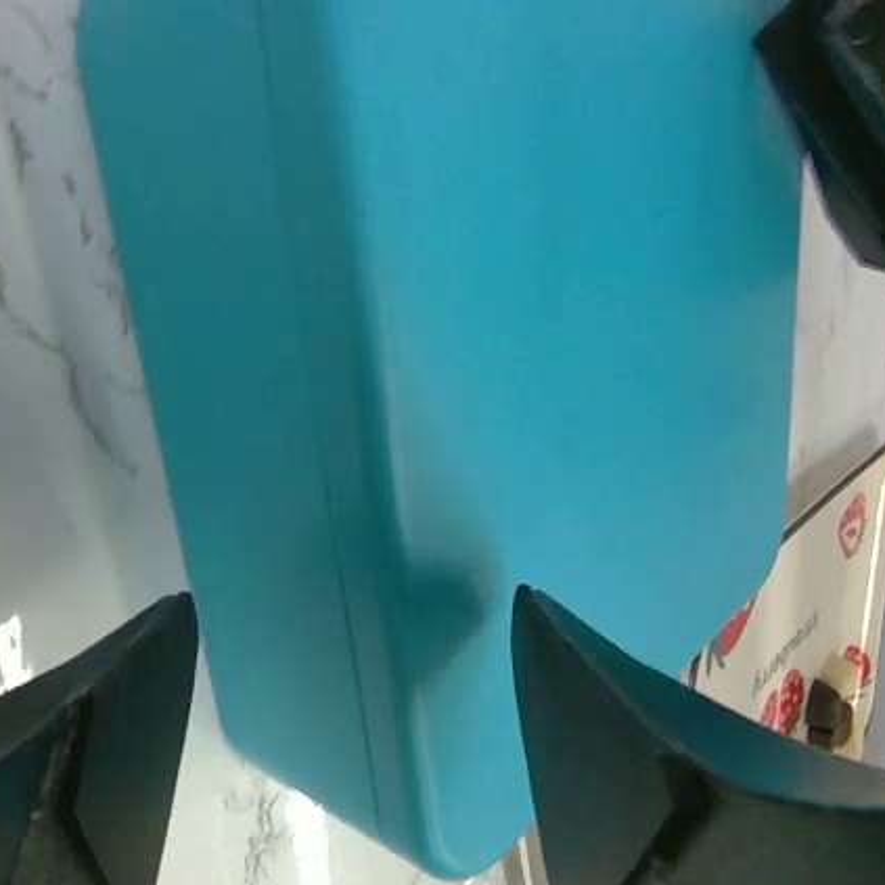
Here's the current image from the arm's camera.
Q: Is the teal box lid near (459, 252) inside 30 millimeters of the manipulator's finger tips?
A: No.
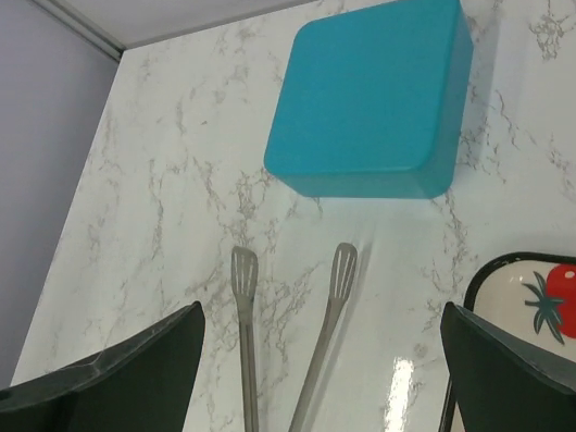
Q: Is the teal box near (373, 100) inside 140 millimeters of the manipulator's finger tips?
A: No.
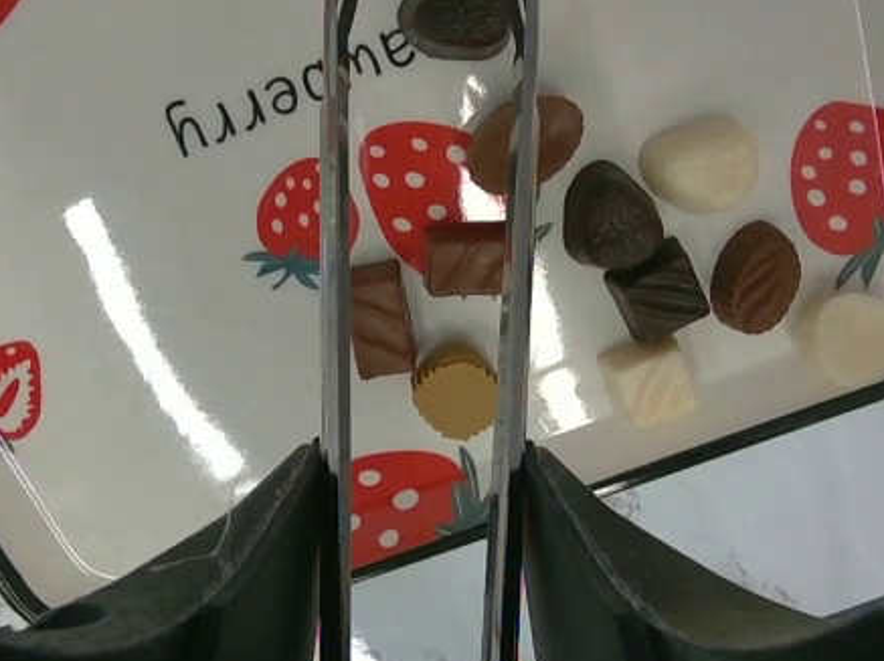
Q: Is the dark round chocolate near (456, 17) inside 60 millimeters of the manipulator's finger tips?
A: No.
